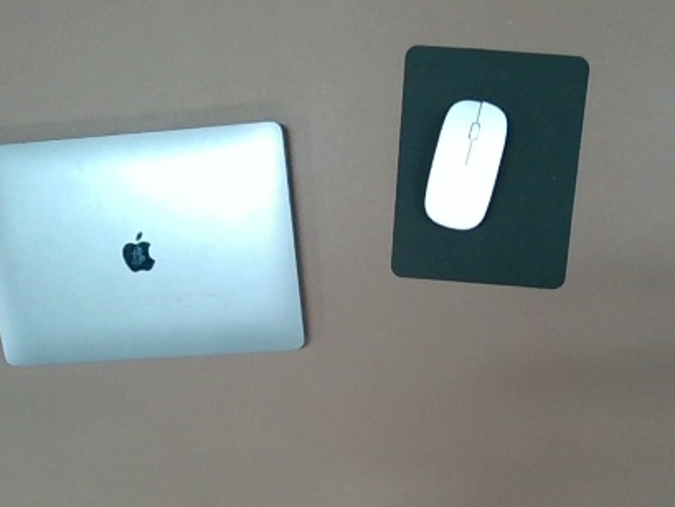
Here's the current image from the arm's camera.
What's the span of the white mouse along its longest direction? Use cm. A rough figure will do. Say it as you would aloud.
Eleven centimetres.

To grasp the white mouse, what opening width is needed? Use cm. A rough figure will do. Say it as you would aloud.
Six centimetres.

How far does the white mouse lie from the point of view of this shot? Use cm. A rough figure will do. Say it as you would aloud.
Fifty-six centimetres.

